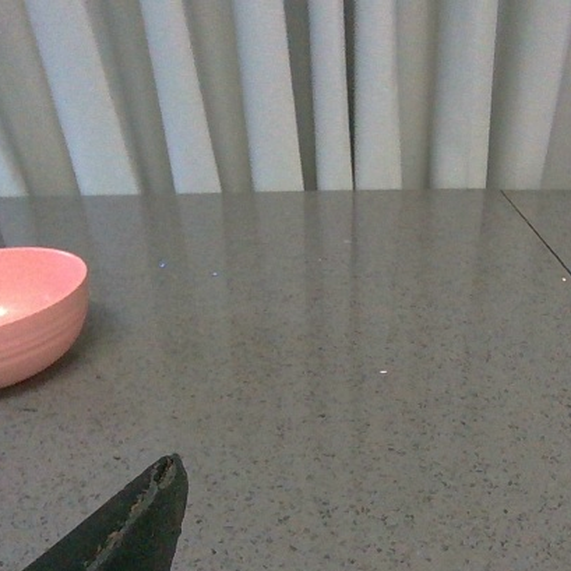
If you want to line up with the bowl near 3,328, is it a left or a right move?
left
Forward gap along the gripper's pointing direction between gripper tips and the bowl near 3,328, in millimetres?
169 mm
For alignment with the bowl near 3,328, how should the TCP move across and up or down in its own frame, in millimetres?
184 mm left; 65 mm down
